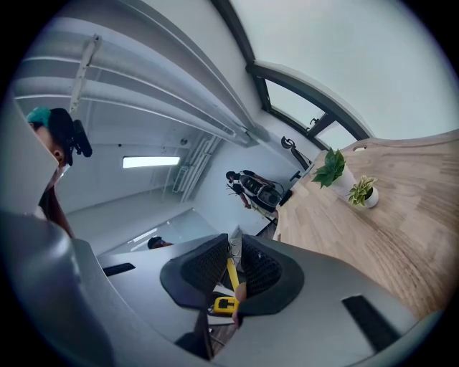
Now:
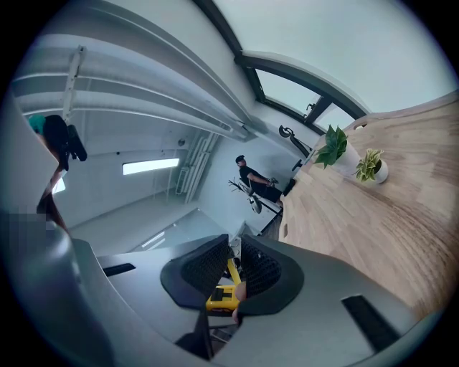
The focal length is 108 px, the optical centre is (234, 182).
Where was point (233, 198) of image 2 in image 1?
[229, 202]
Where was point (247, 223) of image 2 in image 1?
[240, 228]
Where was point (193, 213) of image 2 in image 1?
[187, 213]
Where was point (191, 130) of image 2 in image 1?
[195, 130]
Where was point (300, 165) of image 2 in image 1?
[299, 176]
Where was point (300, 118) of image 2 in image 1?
[303, 131]
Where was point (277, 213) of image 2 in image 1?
[271, 220]
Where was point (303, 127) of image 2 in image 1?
[305, 139]
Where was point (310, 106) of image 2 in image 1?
[314, 120]
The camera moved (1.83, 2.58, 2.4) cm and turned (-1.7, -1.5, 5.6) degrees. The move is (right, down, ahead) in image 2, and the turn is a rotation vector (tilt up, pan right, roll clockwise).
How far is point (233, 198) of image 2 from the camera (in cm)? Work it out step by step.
In image 1: (229, 202)
Lens distortion: small
With the camera's turn undone = (229, 202) rotated by (1.7, 1.5, -5.6) degrees = (234, 199)
Shift in x = 234 - 233 = 1 px, too small to triangulate
Depth by eye ~ 345.8 cm
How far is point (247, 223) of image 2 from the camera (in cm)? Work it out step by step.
In image 1: (240, 228)
Lens distortion: small
With the camera's turn undone = (240, 228) rotated by (1.7, 1.5, -5.6) degrees = (247, 223)
Shift in x = 247 - 247 = 0 px, too small to triangulate
Depth by eye ~ 349.6 cm
